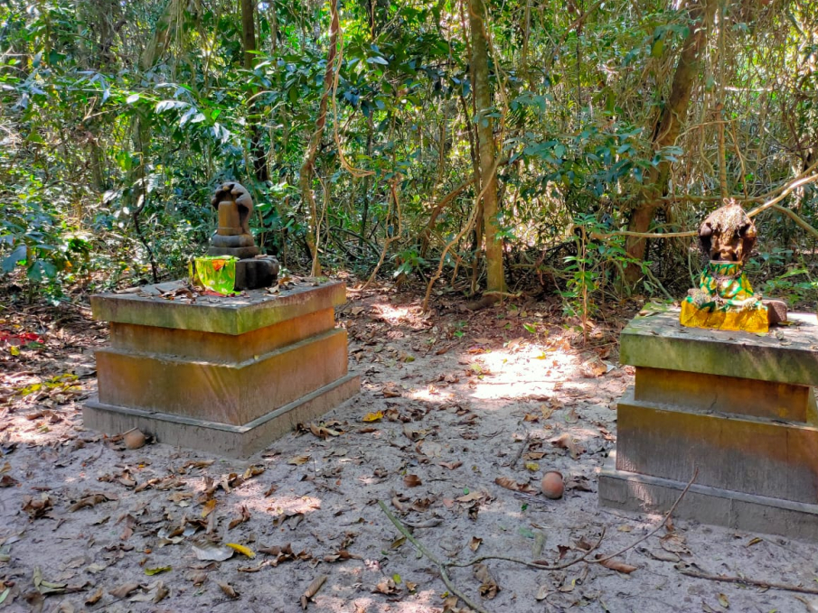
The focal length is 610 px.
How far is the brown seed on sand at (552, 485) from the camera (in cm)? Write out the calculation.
Edge pixels: (552, 471), (552, 499)
Physical size ~ 14.6 cm
Apparent size = 499 - 471 = 28 px
Distance from the camera = focal length * physical size / apparent size = 610 * 14.6 / 28 = 318.1 cm
